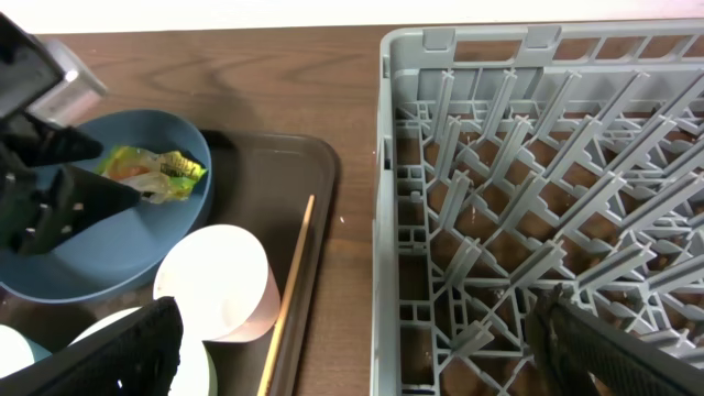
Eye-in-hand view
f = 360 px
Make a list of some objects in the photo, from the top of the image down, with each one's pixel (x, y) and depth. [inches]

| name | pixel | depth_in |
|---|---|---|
| gray plastic dish rack | [515, 163] | 14.0 |
| green yellow candy wrapper | [161, 178] | 13.8 |
| dark brown tray | [264, 184] | 14.6 |
| blue bowl | [122, 252] | 13.3 |
| white cup | [220, 278] | 9.3 |
| wooden chopstick | [274, 349] | 11.1 |

